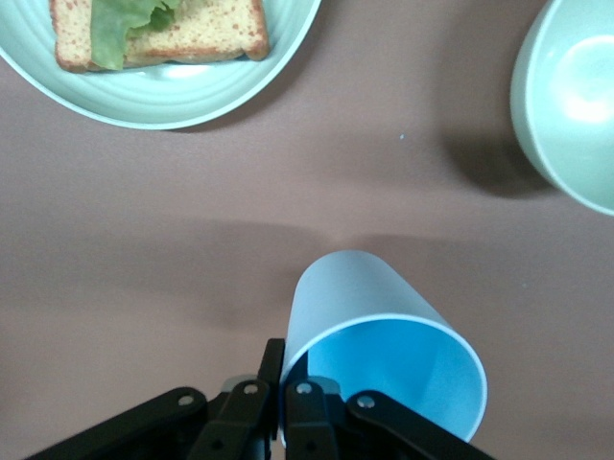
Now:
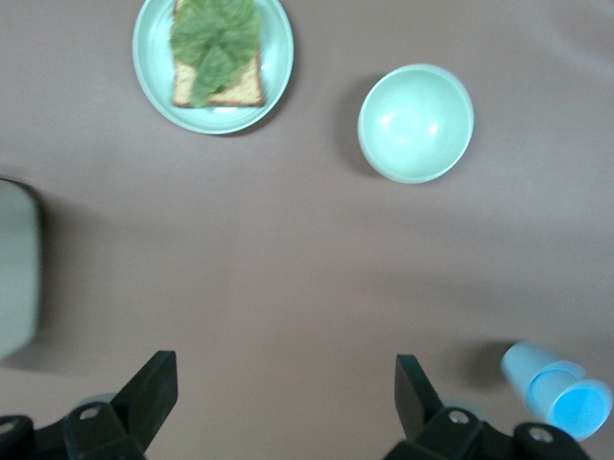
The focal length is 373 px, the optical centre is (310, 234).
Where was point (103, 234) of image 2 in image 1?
out of view
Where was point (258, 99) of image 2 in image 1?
[256, 38]
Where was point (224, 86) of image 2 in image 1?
[167, 11]
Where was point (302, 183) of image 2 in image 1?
[363, 217]
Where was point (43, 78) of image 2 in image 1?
out of view
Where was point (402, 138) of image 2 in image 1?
[585, 106]
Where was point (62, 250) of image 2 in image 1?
out of view
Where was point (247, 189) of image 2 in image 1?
[251, 235]
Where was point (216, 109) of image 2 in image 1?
[166, 72]
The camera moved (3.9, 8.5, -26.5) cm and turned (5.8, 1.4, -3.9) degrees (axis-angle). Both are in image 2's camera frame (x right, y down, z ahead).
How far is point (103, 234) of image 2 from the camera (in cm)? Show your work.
In image 1: out of view, so can't triangulate
Depth ≈ 52.6 cm
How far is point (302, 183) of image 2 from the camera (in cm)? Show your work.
In image 1: (363, 217)
Lens distortion: small
Without the rotation = (363, 217) rotated by (-5.8, -1.4, 3.9) degrees = (354, 258)
Parallax in y = 258 − 183 = 75 px
Pixels from centre = 258 − 234 = 24 px
Depth = (focal length × move down − pixels from centre × move ahead) / parallax = (373 × 8.5 − 24 × (-26.5)) / 75 = (3170.5 − (-636)) / 75 = 3806.5 / 75 = 50.8 cm
